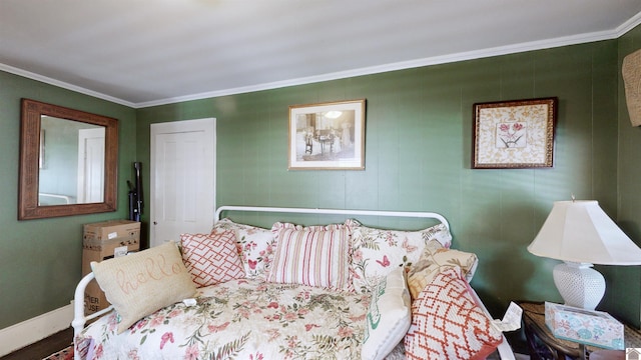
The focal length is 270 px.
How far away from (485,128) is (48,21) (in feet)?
9.36

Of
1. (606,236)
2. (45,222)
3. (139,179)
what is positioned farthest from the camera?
(139,179)

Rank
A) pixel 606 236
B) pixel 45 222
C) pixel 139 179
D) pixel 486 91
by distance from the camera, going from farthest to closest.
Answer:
pixel 139 179, pixel 45 222, pixel 486 91, pixel 606 236

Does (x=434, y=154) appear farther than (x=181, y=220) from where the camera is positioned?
No

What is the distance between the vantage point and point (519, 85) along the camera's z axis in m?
1.88

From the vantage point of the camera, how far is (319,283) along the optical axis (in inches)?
77.9

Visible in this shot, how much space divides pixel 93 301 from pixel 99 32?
230 centimetres

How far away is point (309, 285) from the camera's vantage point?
1998 millimetres

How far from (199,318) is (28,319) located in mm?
2036

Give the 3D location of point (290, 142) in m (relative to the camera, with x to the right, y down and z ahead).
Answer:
(-0.27, -0.35, 2.50)

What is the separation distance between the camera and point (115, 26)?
1.63 m

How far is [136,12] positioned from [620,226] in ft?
10.2

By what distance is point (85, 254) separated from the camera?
2.64 metres

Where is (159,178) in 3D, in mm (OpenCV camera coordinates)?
(-1855, -17, 3096)

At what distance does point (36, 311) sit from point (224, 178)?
1.95 m

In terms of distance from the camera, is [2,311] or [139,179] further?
[139,179]

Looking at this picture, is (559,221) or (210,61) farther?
(210,61)

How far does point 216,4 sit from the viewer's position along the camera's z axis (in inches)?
55.9

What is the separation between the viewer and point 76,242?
263cm

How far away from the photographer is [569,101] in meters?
1.79

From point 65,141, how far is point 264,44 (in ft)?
7.29

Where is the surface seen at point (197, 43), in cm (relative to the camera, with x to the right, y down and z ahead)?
(-84, -94, 183)

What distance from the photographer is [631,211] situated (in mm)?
1575
